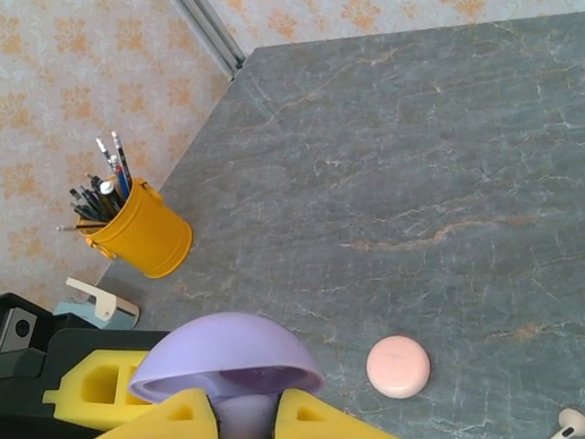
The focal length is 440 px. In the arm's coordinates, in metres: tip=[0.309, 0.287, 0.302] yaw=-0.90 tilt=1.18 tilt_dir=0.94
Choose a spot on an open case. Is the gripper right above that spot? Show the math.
Open case: at (225, 348)
Spot straight below the gripper: (252, 416)
Gap right in the image ≈ 0.000 m
Gap up in the image ≈ 0.011 m
Image right, in the arm's axes = (cos(yaw), sin(yaw)) = (cos(-0.90), sin(-0.90)) = (0.622, -0.783)
Image up, in the arm's axes = (-sin(yaw), cos(yaw)) = (0.783, 0.622)
Move = gap right × image right + gap up × image up = 0.000 × (0.622, -0.783) + 0.011 × (0.783, 0.622) = (0.009, 0.007) m
Target = tip + move = (0.309, 0.287) + (0.009, 0.007) = (0.318, 0.294) m
Distance to move = √(0.009² + 0.007²) = 0.011 m
Lined up (within 0.02 m)? 0.011 < 0.02, so yes
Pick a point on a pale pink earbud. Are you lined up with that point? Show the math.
Pale pink earbud: at (564, 431)
Spot straight below the gripper: (252, 416)
Gap right in the image ≈ 0.062 m
Gap up in the image ≈ 0.048 m (measured in the arm's xy plane; from this camera angle, the point appears below the landing spot)
Image right, in the arm's axes = (cos(yaw), sin(yaw)) = (cos(-0.90), sin(-0.90)) = (0.622, -0.783)
Image up, in the arm's axes = (-sin(yaw), cos(yaw)) = (0.783, 0.622)
Move = gap right × image right + gap up × image up = 0.062 × (0.622, -0.783) + 0.048 × (0.783, 0.622) = (0.076, -0.019) m
Target = tip + move = (0.309, 0.287) + (0.076, -0.019) = (0.385, 0.268) m
Distance to move = √(0.076² + (-0.019)²) = 0.078 m
Lined up (within 0.02 m)? 0.078 ≥ 0.02, so no
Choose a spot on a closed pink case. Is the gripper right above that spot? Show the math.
Closed pink case: at (399, 368)
Spot straight below the gripper: (252, 416)
Gap right in the image ≈ -0.029 m (measured in the arm's xy plane; from this camera angle, the point appears right of the landing spot)
Gap up in the image ≈ 0.107 m
Image right, in the arm's axes = (cos(yaw), sin(yaw)) = (cos(-0.90), sin(-0.90)) = (0.622, -0.783)
Image up, in the arm's axes = (-sin(yaw), cos(yaw)) = (0.783, 0.622)
Move = gap right × image right + gap up × image up = -0.029 × (0.622, -0.783) + 0.107 × (0.783, 0.622) = (0.066, 0.089) m
Target = tip + move = (0.309, 0.287) + (0.066, 0.089) = (0.375, 0.376) m
Distance to move = √(0.066² + 0.089²) = 0.111 m
Lined up (within 0.02 m)? 0.111 ≥ 0.02, so no
